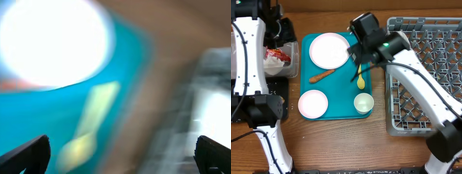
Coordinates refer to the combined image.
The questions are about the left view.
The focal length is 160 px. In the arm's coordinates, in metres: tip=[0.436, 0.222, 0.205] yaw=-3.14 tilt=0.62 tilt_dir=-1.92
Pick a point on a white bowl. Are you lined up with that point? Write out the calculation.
White bowl: at (220, 116)
Where the gripper would land if lowered straight down: (96, 120)
Error right in the picture ≈ 0.262 m
Error up in the picture ≈ 0.009 m
Picture right, in the arm's axes = (cos(yaw), sin(yaw)) = (cos(-3.14), sin(-3.14)) = (-1.000, -0.002)
Picture up, in the arm's axes = (-sin(yaw), cos(yaw)) = (0.002, -1.000)
Move = error right × picture right + error up × picture up = 0.262 × (-1.000, -0.002) + 0.009 × (0.002, -1.000) = (-0.262, -0.010) m
Goal = tip + move = (0.436, 0.222) + (-0.262, -0.010) = (0.174, 0.212) m
Length of the move = √((-0.262)² + (-0.010)²) = 0.262 m
Lined up (within 0.02 m)? 0.262 ≥ 0.02, so no
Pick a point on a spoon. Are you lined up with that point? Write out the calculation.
Spoon: at (87, 130)
Where the gripper would land if lowered straight down: (96, 120)
Error right in the picture ≈ -0.015 m
Error up in the picture ≈ -0.018 m
Picture right, in the arm's axes = (cos(yaw), sin(yaw)) = (cos(-3.14), sin(-3.14)) = (-1.000, -0.002)
Picture up, in the arm's axes = (-sin(yaw), cos(yaw)) = (0.002, -1.000)
Move = error right × picture right + error up × picture up = -0.015 × (-1.000, -0.002) + (-0.018) × (0.002, -1.000) = (0.015, 0.018) m
Goal = tip + move = (0.436, 0.222) + (0.015, 0.018) = (0.451, 0.240) m
Length of the move = √(0.015² + 0.018²) = 0.023 m
Lined up (within 0.02 m)? 0.023 ≥ 0.02, so no
